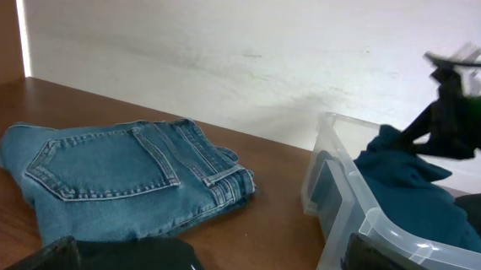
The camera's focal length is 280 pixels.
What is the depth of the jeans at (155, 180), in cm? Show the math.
Actual size ≈ 26.3 cm
Edge pixels: (17, 184), (251, 178)
Size in the image = √((251 − 17)² + (184 − 178)²) = 234 px
Distance = focal length × actual size ÷ size in the image = 280 × 26.3 ÷ 234 = 31.5 cm
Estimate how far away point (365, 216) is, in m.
0.22
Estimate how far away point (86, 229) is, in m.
0.26
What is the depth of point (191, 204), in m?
0.32
